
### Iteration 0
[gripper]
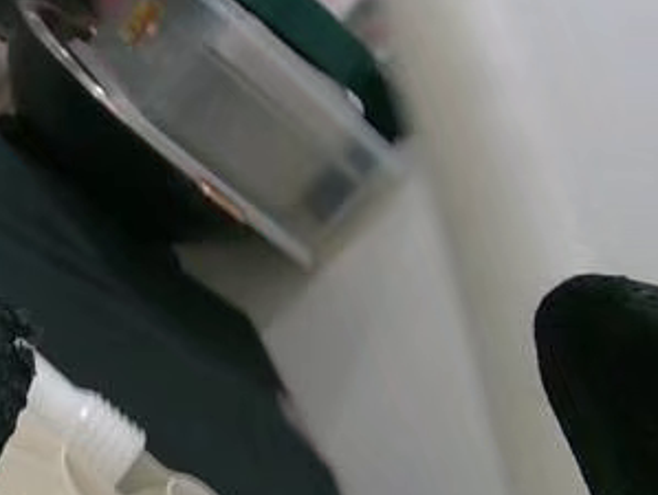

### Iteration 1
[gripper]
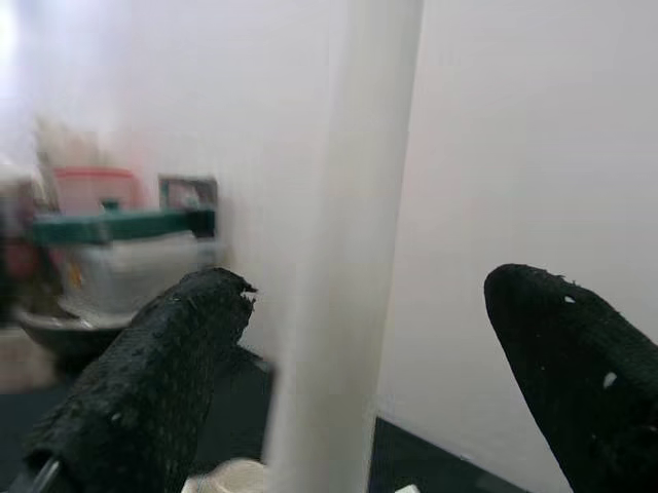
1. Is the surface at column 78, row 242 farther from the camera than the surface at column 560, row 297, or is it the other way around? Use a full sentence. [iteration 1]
Between the surface at column 78, row 242 and the surface at column 560, row 297, the one lying at greater depth is the surface at column 78, row 242.
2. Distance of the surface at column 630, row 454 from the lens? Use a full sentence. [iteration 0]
Seen from the camera, the surface at column 630, row 454 lies at a depth of 9.2 cm.
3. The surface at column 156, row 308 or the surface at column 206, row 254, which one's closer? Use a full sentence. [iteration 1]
Between the surface at column 206, row 254 and the surface at column 156, row 308, the one more in the foreground is the surface at column 156, row 308.
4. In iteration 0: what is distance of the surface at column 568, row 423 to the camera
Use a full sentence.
The camera's distance to the surface at column 568, row 423 comes out to 10.1 cm.
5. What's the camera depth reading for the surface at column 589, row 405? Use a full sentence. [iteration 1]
The z-distance from the camera to the surface at column 589, row 405 is 6.4 cm.
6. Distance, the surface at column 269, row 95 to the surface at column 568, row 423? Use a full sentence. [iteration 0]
The direct distance between the surface at column 269, row 95 and the surface at column 568, row 423 works out to 72.4 cm.
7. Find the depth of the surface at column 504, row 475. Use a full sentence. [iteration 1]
In camera coordinates, the surface at column 504, row 475 has a depth of 51.7 cm.
